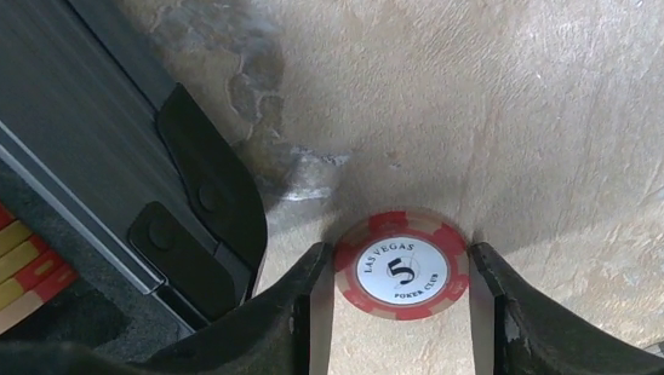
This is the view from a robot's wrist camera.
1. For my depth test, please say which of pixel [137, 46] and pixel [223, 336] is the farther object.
Pixel [137, 46]
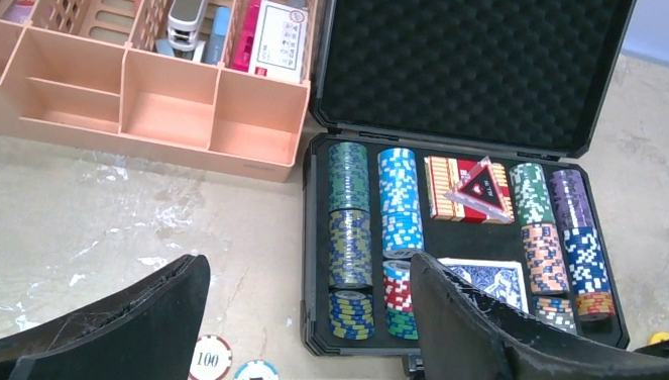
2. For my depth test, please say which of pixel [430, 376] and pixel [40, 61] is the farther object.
Pixel [40, 61]
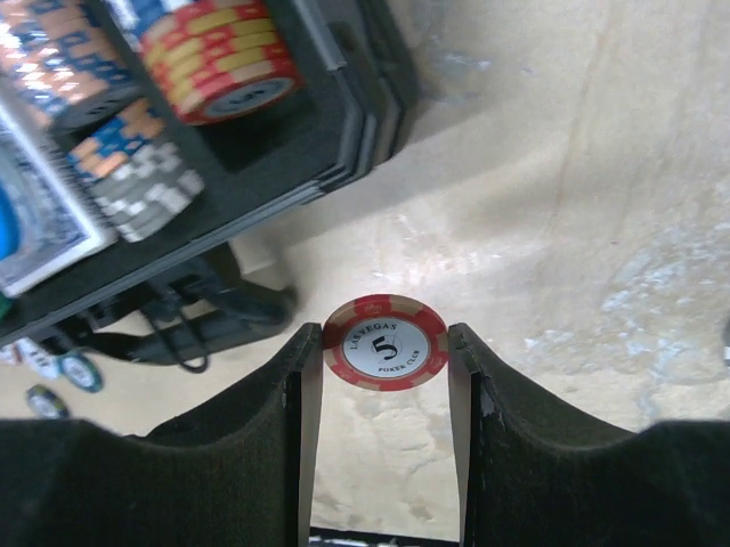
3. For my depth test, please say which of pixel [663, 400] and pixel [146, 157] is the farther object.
Pixel [663, 400]
